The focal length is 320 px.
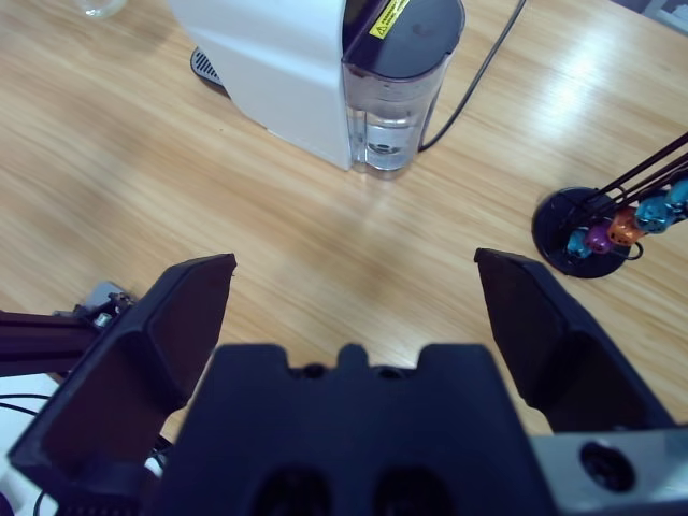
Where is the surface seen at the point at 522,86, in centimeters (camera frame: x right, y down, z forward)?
(22.5, -24.6, 41.8)

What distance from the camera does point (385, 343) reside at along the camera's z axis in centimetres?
36.5

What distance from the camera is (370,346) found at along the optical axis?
1.198 ft

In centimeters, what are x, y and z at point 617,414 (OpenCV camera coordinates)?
(5.2, 2.8, 6.1)

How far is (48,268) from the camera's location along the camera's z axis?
405mm

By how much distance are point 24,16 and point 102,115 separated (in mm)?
303

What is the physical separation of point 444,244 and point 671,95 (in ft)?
1.226

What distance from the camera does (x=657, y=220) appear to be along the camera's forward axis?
9.59 inches

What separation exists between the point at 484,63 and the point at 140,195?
487 mm

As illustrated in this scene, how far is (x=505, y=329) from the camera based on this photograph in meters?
0.098

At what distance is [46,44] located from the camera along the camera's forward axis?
0.478 meters

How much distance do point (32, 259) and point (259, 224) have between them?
307 mm

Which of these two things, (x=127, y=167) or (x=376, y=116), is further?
(x=127, y=167)

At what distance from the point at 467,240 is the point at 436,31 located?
0.215m

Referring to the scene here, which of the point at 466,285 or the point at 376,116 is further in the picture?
the point at 466,285

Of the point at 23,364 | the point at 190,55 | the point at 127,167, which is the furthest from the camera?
the point at 190,55

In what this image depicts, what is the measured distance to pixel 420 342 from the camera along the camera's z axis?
0.363 m

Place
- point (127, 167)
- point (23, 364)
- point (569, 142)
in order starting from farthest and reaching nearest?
point (127, 167)
point (569, 142)
point (23, 364)

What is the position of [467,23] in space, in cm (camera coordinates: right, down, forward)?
(16.0, -34.9, 44.2)

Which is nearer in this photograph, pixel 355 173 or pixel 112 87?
pixel 355 173

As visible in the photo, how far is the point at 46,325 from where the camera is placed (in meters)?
0.292

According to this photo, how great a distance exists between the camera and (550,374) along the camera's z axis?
7.8cm

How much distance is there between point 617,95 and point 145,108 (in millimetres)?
638
